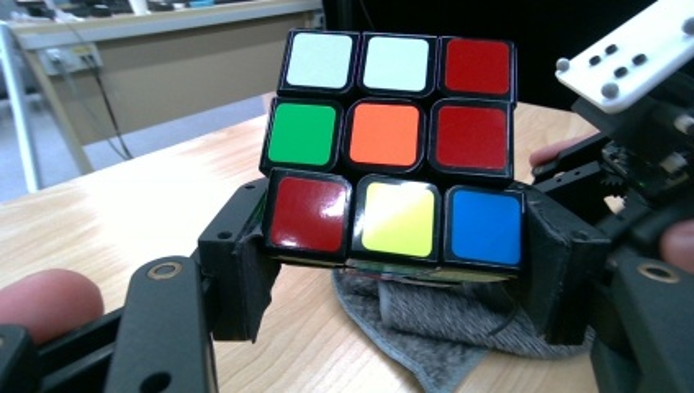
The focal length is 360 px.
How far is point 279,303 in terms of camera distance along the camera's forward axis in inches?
9.08

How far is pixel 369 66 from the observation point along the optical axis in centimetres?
9.6

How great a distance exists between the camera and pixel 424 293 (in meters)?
0.205

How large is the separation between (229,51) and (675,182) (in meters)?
1.759

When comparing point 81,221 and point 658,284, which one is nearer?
point 658,284

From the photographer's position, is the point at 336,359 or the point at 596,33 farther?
the point at 596,33

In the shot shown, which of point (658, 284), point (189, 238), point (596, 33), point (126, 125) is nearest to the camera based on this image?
point (658, 284)

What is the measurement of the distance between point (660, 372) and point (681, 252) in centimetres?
12.6

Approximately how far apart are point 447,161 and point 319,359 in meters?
0.152

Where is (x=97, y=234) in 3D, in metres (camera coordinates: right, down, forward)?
(-0.216, 0.034, 0.305)

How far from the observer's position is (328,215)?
3.33 inches

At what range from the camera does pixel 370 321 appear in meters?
0.209

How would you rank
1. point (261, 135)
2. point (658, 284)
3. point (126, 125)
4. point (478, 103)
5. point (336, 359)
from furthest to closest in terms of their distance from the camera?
1. point (126, 125)
2. point (261, 135)
3. point (336, 359)
4. point (478, 103)
5. point (658, 284)

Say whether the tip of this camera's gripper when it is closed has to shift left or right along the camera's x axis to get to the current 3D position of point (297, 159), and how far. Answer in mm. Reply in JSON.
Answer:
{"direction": "left", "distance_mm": 23}

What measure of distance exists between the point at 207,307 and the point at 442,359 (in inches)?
5.98

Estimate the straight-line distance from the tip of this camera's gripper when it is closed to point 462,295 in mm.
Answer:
123

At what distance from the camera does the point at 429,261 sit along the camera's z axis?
81 mm

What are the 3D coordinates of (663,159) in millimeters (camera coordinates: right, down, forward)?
(137, -16, 152)

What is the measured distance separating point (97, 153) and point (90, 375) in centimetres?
165.0

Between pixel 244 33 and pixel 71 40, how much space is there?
0.685 m

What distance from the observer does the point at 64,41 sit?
46.82 inches

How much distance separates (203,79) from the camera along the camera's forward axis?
1.580 metres

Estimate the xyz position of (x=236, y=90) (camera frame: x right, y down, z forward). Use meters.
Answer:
(-0.533, -0.511, 1.720)

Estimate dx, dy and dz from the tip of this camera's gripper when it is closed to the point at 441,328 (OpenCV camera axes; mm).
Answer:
(41, 69, 80)

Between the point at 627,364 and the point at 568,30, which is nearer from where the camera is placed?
the point at 627,364

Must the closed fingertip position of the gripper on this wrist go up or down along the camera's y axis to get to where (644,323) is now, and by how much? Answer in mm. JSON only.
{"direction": "down", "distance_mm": 18}

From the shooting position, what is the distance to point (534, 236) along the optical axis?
0.082m
